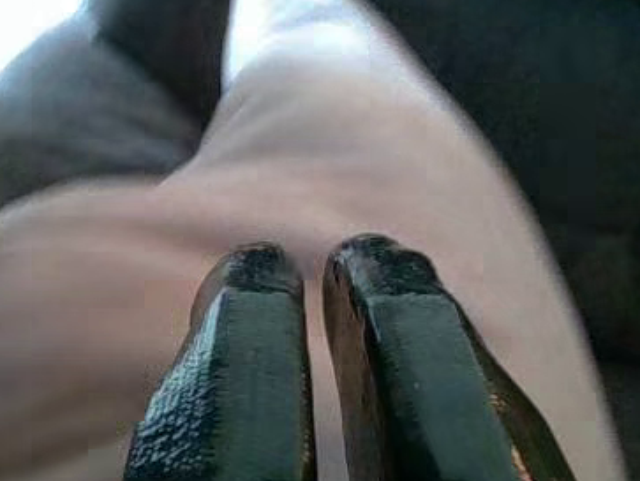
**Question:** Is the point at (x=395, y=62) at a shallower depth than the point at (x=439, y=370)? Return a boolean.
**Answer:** False

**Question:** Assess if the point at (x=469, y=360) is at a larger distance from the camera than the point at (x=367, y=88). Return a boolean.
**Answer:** False

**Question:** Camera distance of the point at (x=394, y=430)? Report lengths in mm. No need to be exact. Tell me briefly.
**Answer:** Depth: 62 mm.

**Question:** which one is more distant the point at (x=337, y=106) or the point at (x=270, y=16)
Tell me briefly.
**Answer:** That's the point at (x=270, y=16).

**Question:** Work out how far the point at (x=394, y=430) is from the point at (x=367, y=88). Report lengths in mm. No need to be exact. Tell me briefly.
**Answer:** 224 mm or so.

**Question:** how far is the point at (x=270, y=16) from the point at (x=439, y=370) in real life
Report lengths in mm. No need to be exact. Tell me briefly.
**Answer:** roughly 337 mm

